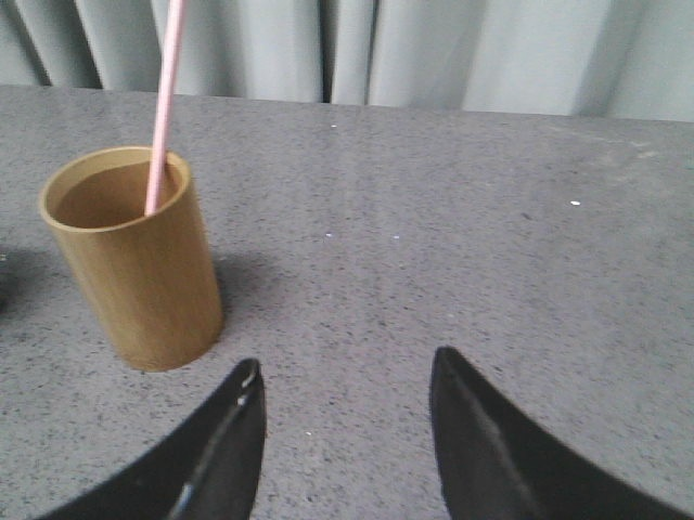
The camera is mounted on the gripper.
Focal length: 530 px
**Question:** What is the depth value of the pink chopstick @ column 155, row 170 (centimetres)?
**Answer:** Around 32.0 cm.

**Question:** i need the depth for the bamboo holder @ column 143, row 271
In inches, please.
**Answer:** Approximately 11.6 in.

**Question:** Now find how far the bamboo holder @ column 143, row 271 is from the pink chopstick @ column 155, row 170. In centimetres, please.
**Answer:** Approximately 6.4 cm.

